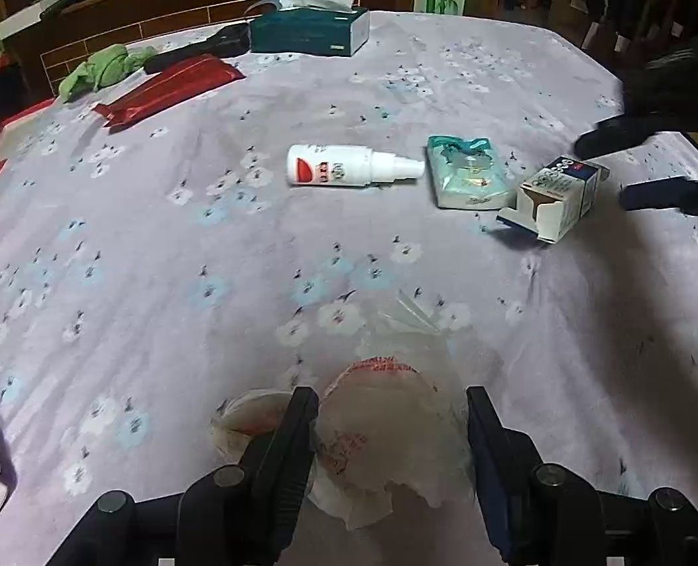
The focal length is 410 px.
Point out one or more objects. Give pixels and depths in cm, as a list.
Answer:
- lilac tablecloth [127,263]: 25.9 cm

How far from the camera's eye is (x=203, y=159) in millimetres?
331

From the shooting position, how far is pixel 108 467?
17.4cm

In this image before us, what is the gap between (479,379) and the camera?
20.4cm

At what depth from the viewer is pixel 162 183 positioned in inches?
12.30

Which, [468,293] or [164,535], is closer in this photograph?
[164,535]

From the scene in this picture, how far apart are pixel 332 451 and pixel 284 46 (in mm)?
527

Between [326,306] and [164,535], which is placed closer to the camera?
[164,535]

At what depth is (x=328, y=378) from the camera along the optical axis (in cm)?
20.8

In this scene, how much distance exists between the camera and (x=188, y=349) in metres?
0.219

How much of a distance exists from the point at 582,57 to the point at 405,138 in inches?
19.15

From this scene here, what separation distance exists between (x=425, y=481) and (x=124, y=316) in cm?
21.6

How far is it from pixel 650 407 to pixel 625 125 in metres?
0.162

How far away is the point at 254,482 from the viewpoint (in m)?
0.074

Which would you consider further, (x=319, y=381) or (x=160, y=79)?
(x=160, y=79)

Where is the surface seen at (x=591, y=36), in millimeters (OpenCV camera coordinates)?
(1967, -2119, 2511)

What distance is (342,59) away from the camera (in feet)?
1.521

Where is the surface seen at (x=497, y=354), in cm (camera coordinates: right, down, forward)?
(8.1, 4.0, 21.2)
